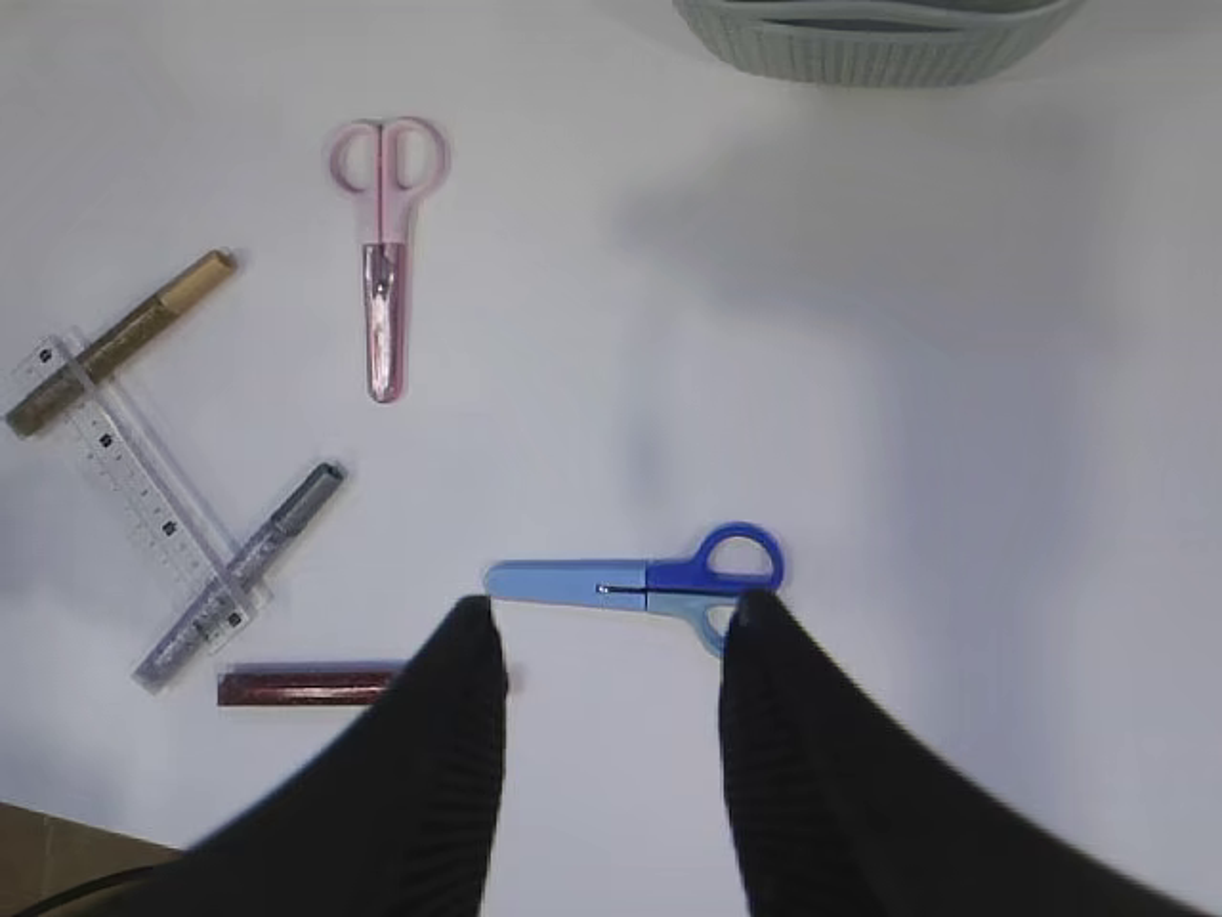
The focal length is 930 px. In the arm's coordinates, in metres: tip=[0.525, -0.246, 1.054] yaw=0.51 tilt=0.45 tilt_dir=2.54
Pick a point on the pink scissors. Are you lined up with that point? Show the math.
Pink scissors: pixel (384, 251)
Spot straight below the gripper: (729, 467)
Gap right in the image ≈ -0.151 m
Gap up in the image ≈ 0.093 m
Image right, in the arm's axes = (cos(yaw), sin(yaw)) = (cos(0.51), sin(0.51)) = (0.873, 0.488)
Image up, in the arm's axes = (-sin(yaw), cos(yaw)) = (-0.488, 0.873)
Move = gap right × image right + gap up × image up = -0.151 × (0.873, 0.488) + 0.093 × (-0.488, 0.873) = (-0.177, 0.008) m
New position = tip + move = (0.525, -0.246) + (-0.177, 0.008) = (0.348, -0.238) m
Length of the move = √((-0.177)² + 0.008²) = 0.177 m
Lined up (within 0.02 m)? 0.177 ≥ 0.02, so no
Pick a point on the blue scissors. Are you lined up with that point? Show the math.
Blue scissors: pixel (631, 579)
Spot straight below the gripper: (729, 467)
Gap right in the image ≈ -0.039 m
Gap up in the image ≈ -0.046 m
Image right, in the arm's axes = (cos(yaw), sin(yaw)) = (cos(0.51), sin(0.51)) = (0.873, 0.488)
Image up, in the arm's axes = (-sin(yaw), cos(yaw)) = (-0.488, 0.873)
Move = gap right × image right + gap up × image up = -0.039 × (0.873, 0.488) + (-0.046) × (-0.488, 0.873) = (-0.012, -0.059) m
New position = tip + move = (0.525, -0.246) + (-0.012, -0.059) = (0.513, -0.305) m
Length of the move = √((-0.012)² + (-0.059)²) = 0.060 m
Lined up (within 0.02 m)? 0.060 ≥ 0.02, so no
